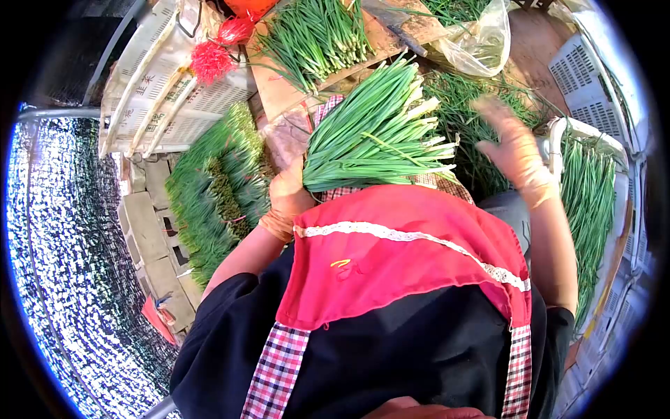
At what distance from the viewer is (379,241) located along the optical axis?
17.1cm

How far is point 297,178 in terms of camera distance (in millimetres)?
319

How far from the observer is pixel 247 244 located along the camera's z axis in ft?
1.018

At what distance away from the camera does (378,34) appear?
1.374ft

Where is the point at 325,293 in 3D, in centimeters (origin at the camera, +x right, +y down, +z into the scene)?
(-0.7, 6.5, 14.5)

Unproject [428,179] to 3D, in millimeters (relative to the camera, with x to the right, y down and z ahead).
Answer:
(242, -64, 520)

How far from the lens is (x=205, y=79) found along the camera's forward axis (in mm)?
482

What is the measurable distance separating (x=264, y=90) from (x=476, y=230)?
24.70 inches

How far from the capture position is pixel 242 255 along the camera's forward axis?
29.7 centimetres

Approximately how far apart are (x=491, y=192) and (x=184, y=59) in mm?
1047

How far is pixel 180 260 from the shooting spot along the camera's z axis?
110.7 cm

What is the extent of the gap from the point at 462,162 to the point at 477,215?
18.53 inches

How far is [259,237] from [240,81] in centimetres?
70.2

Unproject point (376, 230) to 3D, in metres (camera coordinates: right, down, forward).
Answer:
(0.035, 0.023, 0.178)

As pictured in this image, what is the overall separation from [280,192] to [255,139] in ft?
1.984

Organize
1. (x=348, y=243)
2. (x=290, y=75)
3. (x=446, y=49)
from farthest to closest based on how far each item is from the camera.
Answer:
(x=290, y=75) → (x=446, y=49) → (x=348, y=243)

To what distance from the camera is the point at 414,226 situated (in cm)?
18.0

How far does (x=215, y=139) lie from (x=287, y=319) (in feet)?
3.252

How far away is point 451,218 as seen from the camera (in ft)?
0.601

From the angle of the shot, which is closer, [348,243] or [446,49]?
[348,243]

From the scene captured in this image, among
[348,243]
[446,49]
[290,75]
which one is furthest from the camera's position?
[290,75]

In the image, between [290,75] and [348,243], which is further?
[290,75]
